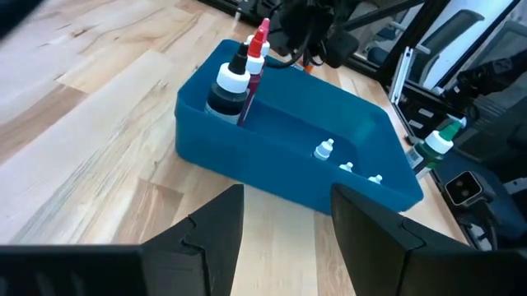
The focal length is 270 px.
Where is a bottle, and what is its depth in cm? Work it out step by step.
Pixel: (227, 94)
Opposite edges: (217, 76), (247, 87)
Size in the image = sqrt((247 - 217)^2 + (87 - 76)^2) = 32 px
Real size: about 2.7 cm
Depth = focal length * real size / size in the image = 270 * 2.7 / 32 = 22.8 cm
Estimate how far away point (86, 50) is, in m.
0.336
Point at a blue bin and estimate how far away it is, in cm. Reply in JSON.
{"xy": [305, 112], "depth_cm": 41.0}
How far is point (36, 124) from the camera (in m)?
0.232
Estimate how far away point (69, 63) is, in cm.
30.6
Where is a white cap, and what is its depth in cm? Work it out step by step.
Pixel: (441, 145)
Opposite edges: (430, 135), (448, 150)
Size in the image = sqrt((448 - 430)^2 + (150 - 135)^2) = 23 px
Real size: about 2.7 cm
Depth = focal length * real size / size in the image = 270 * 2.7 / 23 = 31.7 cm
